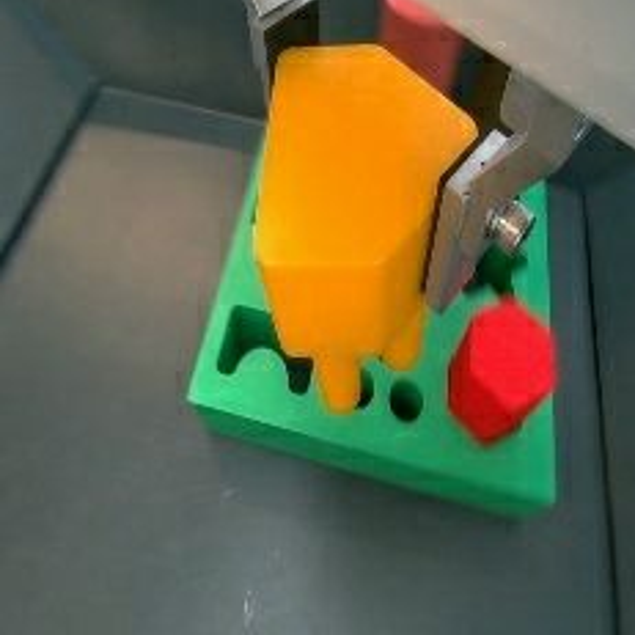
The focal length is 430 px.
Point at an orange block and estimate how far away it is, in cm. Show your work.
Pixel: (361, 144)
Edges: (259, 211), (424, 241)
Size in the image = √((424 − 259)² + (241 − 211)²) = 168 px
True size ≈ 4.4 cm
Depth = focal length × true size ÷ size in the image = 430 × 4.4 ÷ 168 = 11.3 cm
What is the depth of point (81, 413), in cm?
31.2
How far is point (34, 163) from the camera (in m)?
0.386
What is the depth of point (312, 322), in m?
0.123
